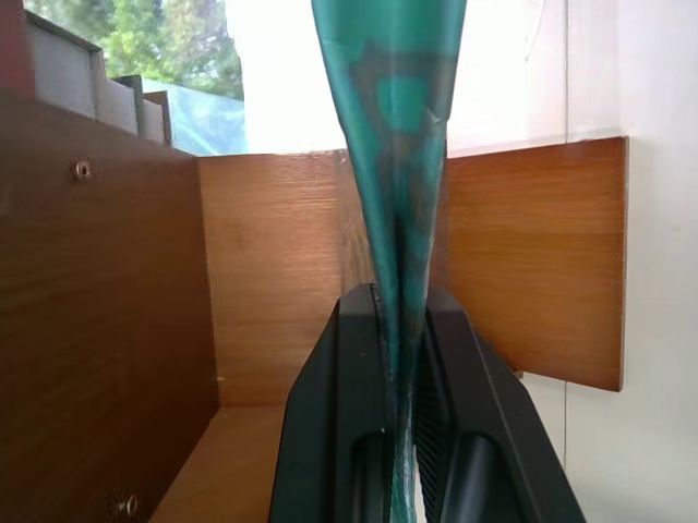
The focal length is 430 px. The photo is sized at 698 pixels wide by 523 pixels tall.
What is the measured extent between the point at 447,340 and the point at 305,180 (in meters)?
0.323

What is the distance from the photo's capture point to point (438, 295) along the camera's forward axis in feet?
0.269

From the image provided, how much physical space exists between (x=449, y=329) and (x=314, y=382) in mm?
24

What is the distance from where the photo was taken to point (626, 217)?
25.1 centimetres

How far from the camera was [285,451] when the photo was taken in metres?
0.060

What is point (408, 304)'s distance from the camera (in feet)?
0.231

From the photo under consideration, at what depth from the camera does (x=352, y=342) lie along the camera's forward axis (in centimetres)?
7.0

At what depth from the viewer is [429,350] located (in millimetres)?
69

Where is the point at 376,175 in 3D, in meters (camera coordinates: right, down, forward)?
(0.004, -0.014, 0.067)

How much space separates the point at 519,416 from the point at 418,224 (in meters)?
0.032

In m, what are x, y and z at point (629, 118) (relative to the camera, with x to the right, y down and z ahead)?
(0.163, -0.084, 0.246)

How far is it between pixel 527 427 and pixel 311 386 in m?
0.032

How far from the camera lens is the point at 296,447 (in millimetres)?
60

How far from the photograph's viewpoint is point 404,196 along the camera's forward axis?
0.220 ft

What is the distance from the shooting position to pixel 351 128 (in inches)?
2.64

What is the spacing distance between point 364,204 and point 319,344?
25 mm

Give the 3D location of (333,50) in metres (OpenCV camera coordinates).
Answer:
(-0.002, -0.033, 0.066)

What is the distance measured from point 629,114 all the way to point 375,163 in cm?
25.0
